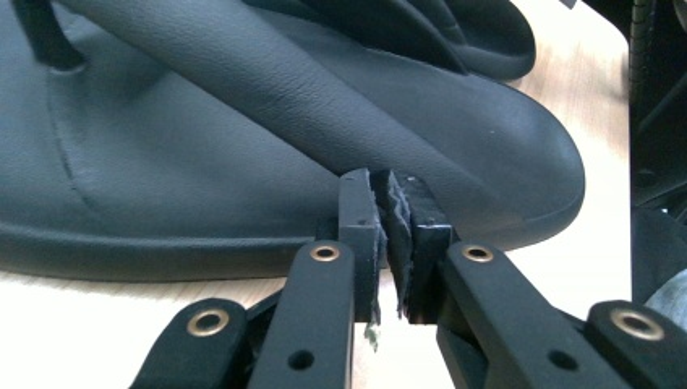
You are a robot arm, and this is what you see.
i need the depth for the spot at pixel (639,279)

206 mm

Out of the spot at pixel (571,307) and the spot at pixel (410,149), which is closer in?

the spot at pixel (410,149)

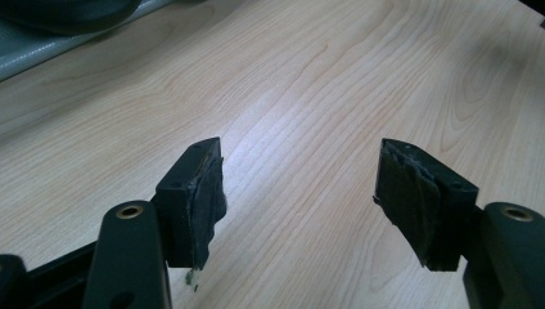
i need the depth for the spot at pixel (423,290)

161 mm

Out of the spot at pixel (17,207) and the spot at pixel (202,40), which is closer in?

the spot at pixel (17,207)

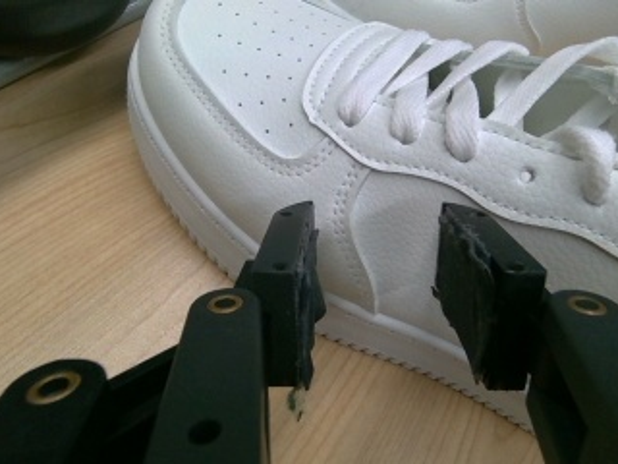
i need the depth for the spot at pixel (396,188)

109 mm

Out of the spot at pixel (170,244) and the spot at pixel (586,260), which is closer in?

the spot at pixel (586,260)

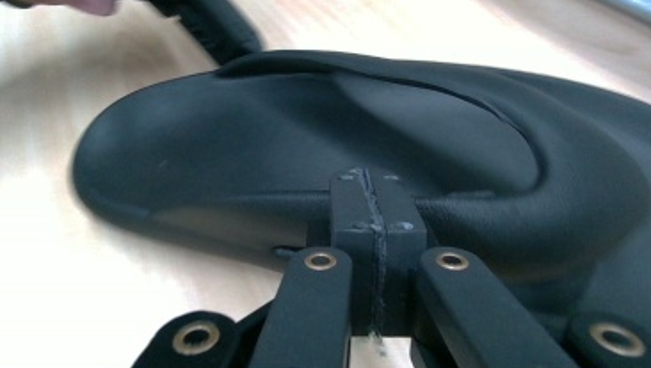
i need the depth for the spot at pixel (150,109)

207 mm

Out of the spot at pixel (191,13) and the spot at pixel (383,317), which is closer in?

the spot at pixel (383,317)

